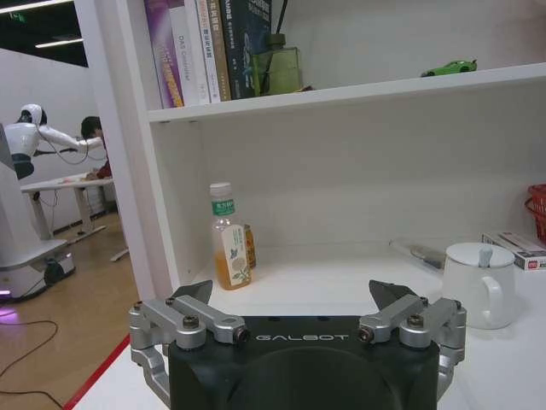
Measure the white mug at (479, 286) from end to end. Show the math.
Physical size ≈ 11.9 cm
Edge pixels: (479, 243), (479, 328)
Size in the image = 328 - 243 = 85 px
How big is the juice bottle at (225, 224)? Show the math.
Physical size ≈ 20.4 cm
Edge pixels: (219, 182), (236, 288)
Size in the image = sqrt((236 - 219)^2 + (288 - 182)^2) = 107 px
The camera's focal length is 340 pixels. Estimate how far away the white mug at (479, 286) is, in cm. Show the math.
Depth = focal length * physical size / size in the image = 340 * 11.9 / 85 = 47.6 cm
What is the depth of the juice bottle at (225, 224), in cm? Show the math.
Depth = focal length * physical size / size in the image = 340 * 20.4 / 107 = 64.8 cm
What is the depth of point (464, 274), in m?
0.453
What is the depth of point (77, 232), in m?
4.070
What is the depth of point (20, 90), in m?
3.840
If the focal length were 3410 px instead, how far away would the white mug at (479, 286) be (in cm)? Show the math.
Depth = focal length * physical size / size in the image = 3410 * 11.9 / 85 = 477.4 cm
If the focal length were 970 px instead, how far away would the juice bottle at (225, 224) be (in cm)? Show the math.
Depth = focal length * physical size / size in the image = 970 * 20.4 / 107 = 184.9 cm
